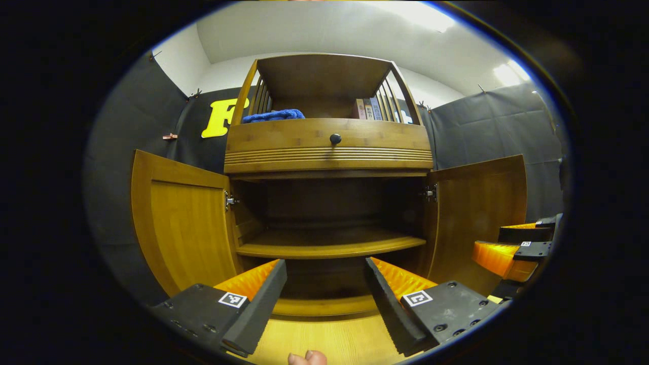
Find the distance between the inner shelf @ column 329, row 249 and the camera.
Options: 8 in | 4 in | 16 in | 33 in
16 in
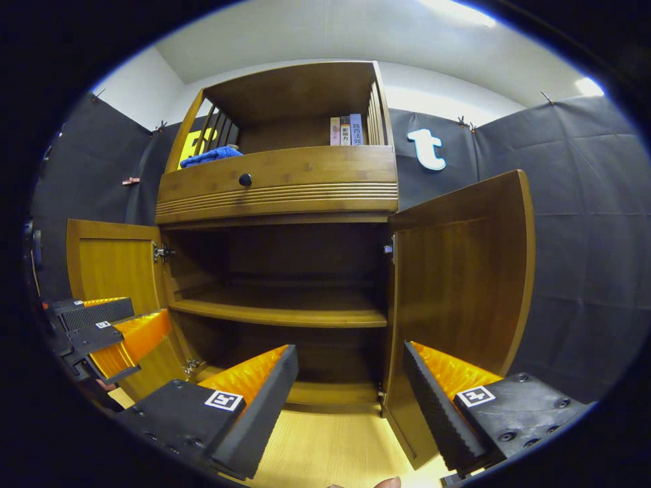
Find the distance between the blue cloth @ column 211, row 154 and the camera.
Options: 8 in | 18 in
18 in
